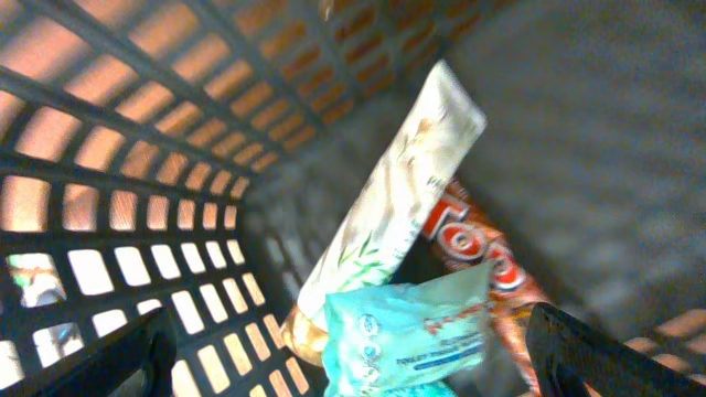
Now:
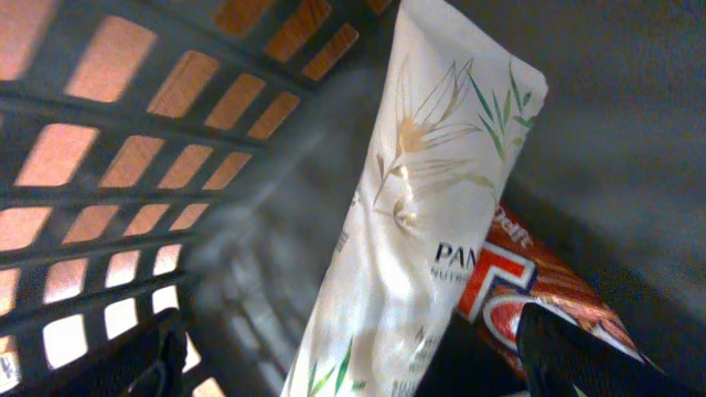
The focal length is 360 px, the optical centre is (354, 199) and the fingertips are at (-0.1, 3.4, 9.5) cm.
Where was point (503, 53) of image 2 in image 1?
[469, 99]
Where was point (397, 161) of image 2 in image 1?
[415, 137]
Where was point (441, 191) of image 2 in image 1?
[435, 153]
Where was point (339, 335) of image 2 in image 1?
[362, 231]
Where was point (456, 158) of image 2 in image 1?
[443, 139]
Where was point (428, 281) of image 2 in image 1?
[421, 196]
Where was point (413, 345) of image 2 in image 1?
[408, 228]
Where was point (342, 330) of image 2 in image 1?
[365, 227]
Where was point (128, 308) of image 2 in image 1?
[210, 210]
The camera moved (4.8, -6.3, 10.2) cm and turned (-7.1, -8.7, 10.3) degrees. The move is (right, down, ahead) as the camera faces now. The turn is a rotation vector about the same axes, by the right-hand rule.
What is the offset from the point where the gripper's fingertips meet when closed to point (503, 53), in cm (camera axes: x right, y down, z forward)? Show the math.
In image 1: (469, 99)
Lens distortion: small
With the camera's turn undone = (469, 99) rotated by (7.1, 8.7, -10.3) degrees = (513, 14)
Parallax in y = 14 - 53 = -39 px
Pixels from centre = 14 - 199 = -185 px
Depth = (focal length · move down - pixels from centre · move ahead) / parallax = (360 · (-6.3) - (-185) · 10.2) / (-39) = (-2268 - (-1887)) / (-39) = -381 / (-39) = 9.8 cm
Right of the camera = (x - centre x) · depth / focal length = (503 - 354) · 9.8 / 360 = 4.1 cm
Down from the camera = (y - centre y) · depth / focal length = (53 - 199) · 9.8 / 360 = -4.0 cm
From the fingertips = (right, down, depth) - fingertips = (4.1, -4.0, 9.8) - (-0.1, 3.4, 9.5) = (4.2, -7.4, 0.3) cm
Between the fingers? no
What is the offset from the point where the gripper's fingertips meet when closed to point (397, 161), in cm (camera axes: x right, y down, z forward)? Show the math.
In image 1: (415, 137)
Lens distortion: small
With the camera's turn undone = (415, 137) rotated by (7.1, 8.7, -10.3) degrees = (459, 71)
Parallax in y = 71 - 161 = -90 px
Pixels from centre = 71 - 199 = -128 px
Depth = (focal length · move down - pixels from centre · move ahead) / parallax = (360 · (-6.3) - (-128) · 10.2) / (-90) = (-2268 - (-1305.6)) / (-90) = -962.4 / (-90) = 10.7 cm
Right of the camera = (x - centre x) · depth / focal length = (397 - 354) · 10.7 / 360 = 1.3 cm
Down from the camera = (y - centre y) · depth / focal length = (161 - 199) · 10.7 / 360 = -1.1 cm
From the fingertips = (right, down, depth) - fingertips = (1.3, -1.1, 10.7) - (-0.1, 3.4, 9.5) = (1.4, -4.5, 1.2) cm
Between the fingers? no
